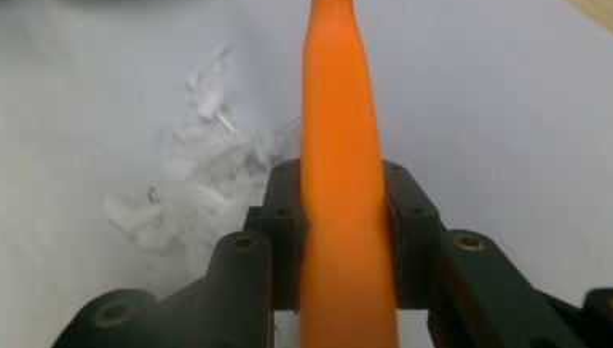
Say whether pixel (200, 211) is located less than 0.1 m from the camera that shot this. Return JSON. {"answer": false}
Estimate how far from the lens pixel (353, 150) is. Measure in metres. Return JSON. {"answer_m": 0.086}
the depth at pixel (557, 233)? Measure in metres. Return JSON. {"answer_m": 0.171}
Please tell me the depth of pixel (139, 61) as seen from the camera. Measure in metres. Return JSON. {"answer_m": 0.215}
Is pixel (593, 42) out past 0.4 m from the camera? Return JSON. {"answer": false}
